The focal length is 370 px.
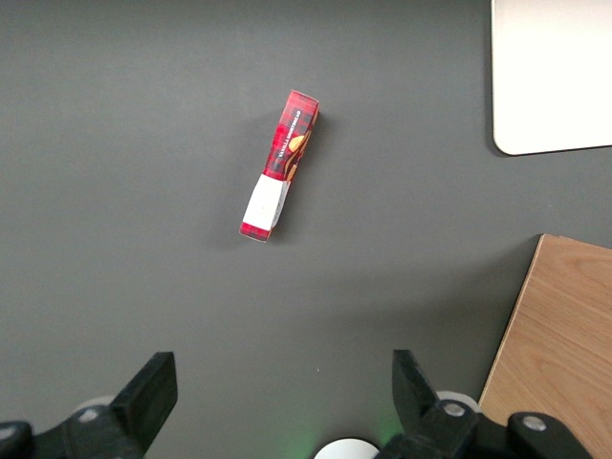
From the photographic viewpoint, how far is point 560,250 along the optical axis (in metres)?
0.578

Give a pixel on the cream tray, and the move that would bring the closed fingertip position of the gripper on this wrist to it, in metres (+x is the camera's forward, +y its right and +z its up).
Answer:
(555,76), offset (0.419, 0.401, 0.301)

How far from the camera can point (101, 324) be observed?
65.7 cm

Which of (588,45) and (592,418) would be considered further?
(588,45)

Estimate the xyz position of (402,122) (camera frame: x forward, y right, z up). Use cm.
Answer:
(59.5, 15.0, 18.0)

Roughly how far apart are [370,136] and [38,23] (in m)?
0.541

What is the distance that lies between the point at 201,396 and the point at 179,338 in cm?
11.8

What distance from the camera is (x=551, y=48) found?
0.575 m

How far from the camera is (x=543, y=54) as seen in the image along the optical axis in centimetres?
57.6

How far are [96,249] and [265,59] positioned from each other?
1.392 ft

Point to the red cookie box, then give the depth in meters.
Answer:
(280,166), 0.505 meters

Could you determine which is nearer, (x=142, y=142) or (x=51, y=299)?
(x=142, y=142)

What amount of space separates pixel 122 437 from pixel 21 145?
68.7cm

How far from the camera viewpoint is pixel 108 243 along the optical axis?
0.631 m

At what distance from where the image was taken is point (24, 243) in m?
0.630

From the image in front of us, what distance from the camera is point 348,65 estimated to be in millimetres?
580

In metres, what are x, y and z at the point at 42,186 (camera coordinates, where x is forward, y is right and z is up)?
(0.613, -0.443, 0.079)

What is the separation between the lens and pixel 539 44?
1.883ft

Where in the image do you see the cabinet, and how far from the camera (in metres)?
[559, 344], 0.534 metres
